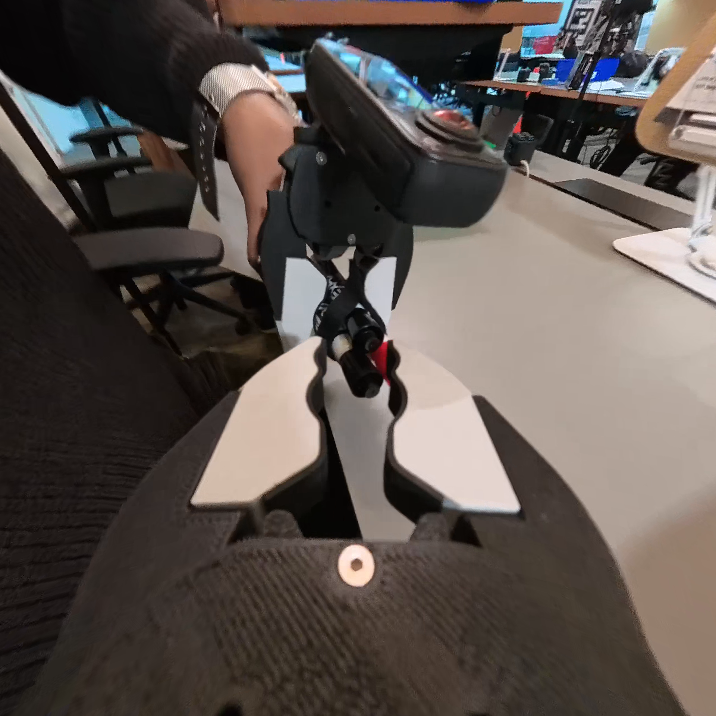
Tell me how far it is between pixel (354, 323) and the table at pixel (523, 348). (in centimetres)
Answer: 22.2 cm
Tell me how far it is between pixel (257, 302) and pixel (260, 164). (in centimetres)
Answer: 129.9 cm
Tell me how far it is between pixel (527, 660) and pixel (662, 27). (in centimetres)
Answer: 248.9 cm
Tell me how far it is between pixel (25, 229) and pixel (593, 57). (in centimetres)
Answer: 242.0 cm
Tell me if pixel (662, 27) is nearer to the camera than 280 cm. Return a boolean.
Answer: true
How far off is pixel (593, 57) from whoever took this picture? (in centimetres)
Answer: 152.3 cm
